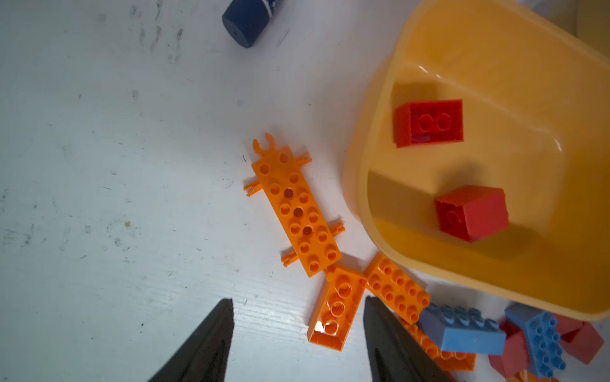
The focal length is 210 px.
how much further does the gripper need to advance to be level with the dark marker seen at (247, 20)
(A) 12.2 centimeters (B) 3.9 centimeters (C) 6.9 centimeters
(A)
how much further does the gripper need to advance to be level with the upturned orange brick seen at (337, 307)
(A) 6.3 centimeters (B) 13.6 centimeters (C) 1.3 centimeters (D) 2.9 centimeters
(A)
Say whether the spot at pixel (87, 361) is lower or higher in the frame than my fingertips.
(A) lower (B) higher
(A)
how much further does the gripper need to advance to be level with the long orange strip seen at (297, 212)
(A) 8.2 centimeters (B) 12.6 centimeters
(A)
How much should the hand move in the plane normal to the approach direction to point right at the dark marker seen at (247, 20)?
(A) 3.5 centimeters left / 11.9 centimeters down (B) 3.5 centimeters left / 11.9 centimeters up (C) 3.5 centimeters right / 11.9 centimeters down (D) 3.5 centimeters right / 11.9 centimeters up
(B)
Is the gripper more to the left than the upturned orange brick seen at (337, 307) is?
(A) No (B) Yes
(B)
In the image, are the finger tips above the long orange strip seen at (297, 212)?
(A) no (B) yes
(A)
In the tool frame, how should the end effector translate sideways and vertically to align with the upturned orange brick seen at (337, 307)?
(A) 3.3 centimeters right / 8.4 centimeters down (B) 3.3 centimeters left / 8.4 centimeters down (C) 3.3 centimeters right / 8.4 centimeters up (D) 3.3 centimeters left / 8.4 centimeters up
(A)
